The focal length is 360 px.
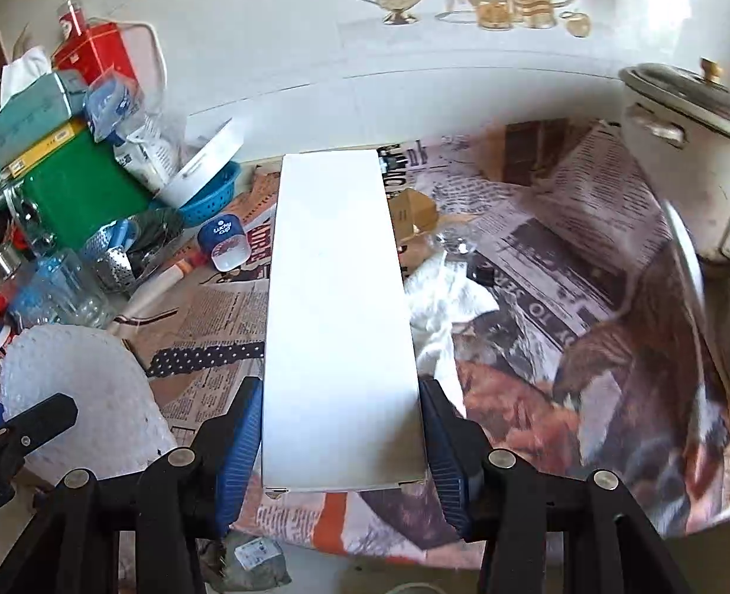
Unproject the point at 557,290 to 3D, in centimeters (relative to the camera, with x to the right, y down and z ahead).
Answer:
(20.2, -0.7, 34.4)

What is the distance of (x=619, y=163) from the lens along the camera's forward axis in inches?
13.04

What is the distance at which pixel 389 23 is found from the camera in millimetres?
425

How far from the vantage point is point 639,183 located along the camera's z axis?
1.004ft

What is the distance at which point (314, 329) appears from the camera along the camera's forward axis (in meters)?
0.122

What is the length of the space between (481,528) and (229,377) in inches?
12.42

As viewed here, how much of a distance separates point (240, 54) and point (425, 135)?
339 mm

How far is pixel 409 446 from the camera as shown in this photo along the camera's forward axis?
0.104 m

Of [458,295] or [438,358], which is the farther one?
[458,295]

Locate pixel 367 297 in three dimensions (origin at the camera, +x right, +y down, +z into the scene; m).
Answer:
(0.001, 0.000, 0.129)

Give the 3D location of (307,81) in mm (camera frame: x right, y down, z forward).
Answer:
(-87, -348, 509)

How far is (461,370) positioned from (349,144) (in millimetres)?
441

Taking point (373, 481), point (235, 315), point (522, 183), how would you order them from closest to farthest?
point (373, 481) → point (235, 315) → point (522, 183)

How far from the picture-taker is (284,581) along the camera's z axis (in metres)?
0.733

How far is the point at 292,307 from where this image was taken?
0.126 m

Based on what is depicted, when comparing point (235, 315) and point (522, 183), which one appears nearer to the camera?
point (235, 315)

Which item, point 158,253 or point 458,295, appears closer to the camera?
point 458,295

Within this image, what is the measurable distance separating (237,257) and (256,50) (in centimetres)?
35.0

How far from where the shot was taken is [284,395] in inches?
4.31

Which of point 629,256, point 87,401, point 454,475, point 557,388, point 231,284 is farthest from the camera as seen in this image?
point 231,284

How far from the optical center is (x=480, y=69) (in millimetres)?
453

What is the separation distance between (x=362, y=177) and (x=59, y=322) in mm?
493

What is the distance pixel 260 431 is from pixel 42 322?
20.15 inches
